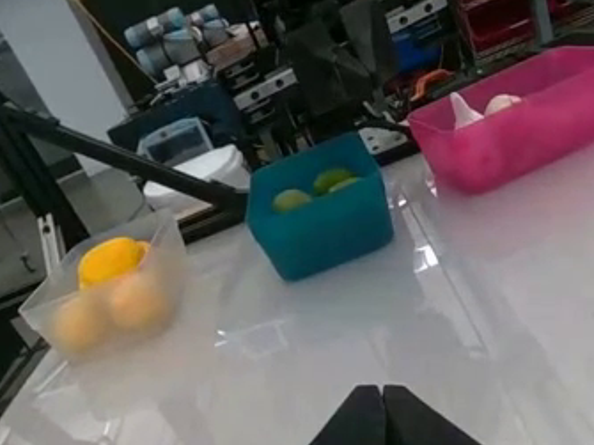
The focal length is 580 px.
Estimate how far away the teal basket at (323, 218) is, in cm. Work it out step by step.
Actual size ~ 11.8 cm
Edge pixels: (253, 234), (383, 182)
Size in the image = sqrt((383 - 253)**2 + (234 - 182)**2) = 140 px
Distance = focal length * actual size / size in the image = 580 * 11.8 / 140 = 48.9 cm
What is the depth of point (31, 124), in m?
0.661
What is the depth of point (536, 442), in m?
0.268
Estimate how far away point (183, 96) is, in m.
2.525
